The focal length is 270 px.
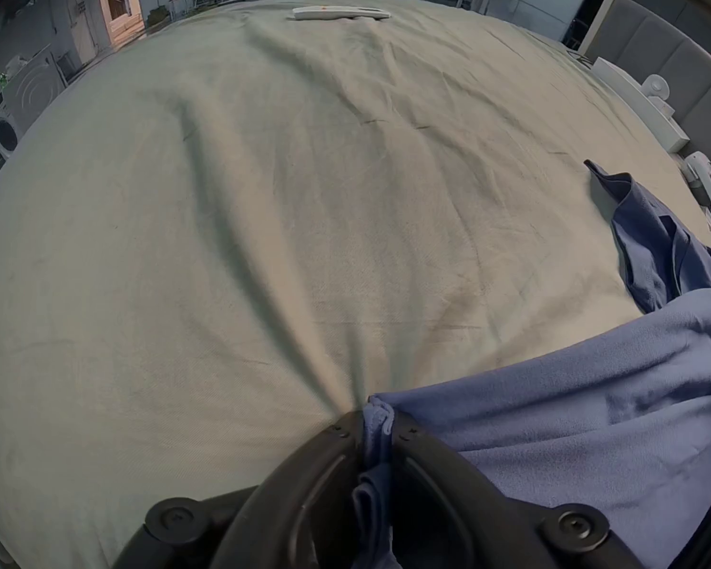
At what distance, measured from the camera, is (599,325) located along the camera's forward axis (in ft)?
0.35

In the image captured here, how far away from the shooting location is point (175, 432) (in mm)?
79

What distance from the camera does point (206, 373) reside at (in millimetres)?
89

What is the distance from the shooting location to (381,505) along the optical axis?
0.07m

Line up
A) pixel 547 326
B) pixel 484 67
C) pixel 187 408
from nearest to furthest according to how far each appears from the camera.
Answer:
1. pixel 187 408
2. pixel 547 326
3. pixel 484 67

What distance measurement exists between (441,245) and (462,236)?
0.042 ft

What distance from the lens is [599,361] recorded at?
9.4cm

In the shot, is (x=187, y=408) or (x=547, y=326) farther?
(x=547, y=326)

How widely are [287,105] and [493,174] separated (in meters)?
0.14

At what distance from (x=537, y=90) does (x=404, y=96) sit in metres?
0.21

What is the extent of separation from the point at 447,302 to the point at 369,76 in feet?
0.64

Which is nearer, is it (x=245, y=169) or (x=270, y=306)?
(x=270, y=306)

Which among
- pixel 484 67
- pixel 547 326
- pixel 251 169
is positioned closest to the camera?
pixel 547 326

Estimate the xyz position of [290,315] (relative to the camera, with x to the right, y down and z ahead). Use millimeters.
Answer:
(-24, 11, 98)

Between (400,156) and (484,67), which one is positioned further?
(484,67)

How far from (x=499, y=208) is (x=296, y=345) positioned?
120 mm

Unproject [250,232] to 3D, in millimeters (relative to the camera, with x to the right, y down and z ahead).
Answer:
(-46, -23, 113)

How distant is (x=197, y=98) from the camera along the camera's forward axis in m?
0.17

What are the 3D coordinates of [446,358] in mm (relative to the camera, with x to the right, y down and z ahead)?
(34, 28, 95)

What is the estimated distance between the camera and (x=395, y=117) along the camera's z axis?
0.504 ft

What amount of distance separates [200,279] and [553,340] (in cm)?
16.0

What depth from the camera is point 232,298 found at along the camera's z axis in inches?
3.97

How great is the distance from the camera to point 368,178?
129 millimetres
